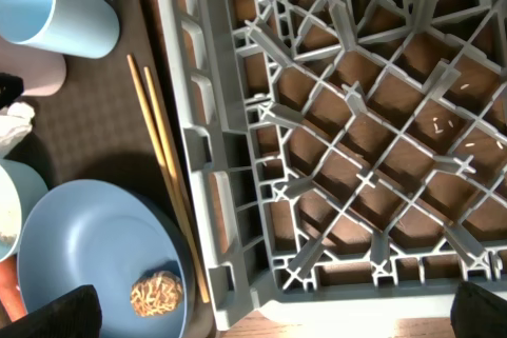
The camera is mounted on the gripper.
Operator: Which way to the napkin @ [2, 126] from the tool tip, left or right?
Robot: left
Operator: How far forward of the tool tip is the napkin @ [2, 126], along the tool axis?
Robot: about 296mm
